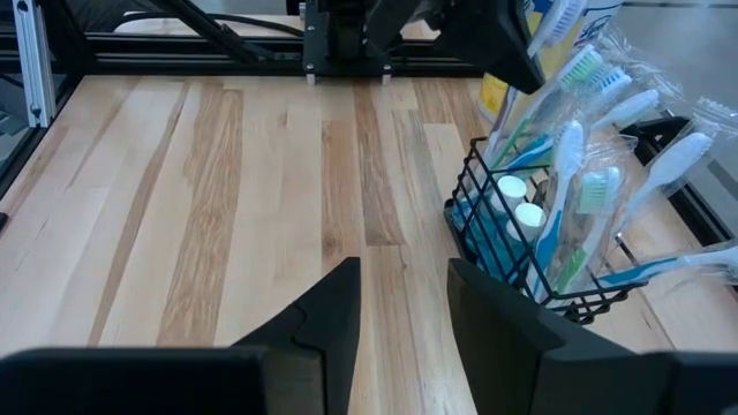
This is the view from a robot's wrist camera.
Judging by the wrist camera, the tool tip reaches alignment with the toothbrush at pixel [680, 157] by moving up.
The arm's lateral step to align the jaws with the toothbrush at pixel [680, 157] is 154 mm to the right.
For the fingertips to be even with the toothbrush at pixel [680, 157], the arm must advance 97 mm.
